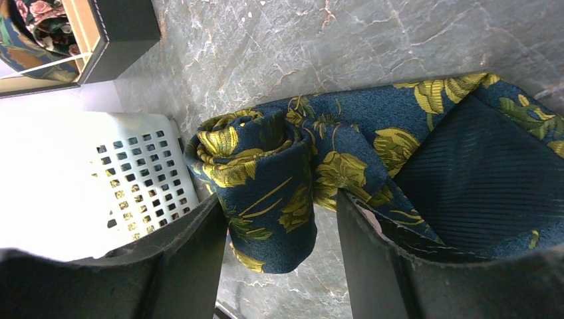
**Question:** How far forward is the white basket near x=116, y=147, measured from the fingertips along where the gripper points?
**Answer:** roughly 3.5 in

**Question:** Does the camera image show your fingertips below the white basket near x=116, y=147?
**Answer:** yes

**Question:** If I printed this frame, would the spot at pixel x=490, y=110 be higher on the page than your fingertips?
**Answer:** yes

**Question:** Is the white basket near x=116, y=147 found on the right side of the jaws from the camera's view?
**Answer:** no

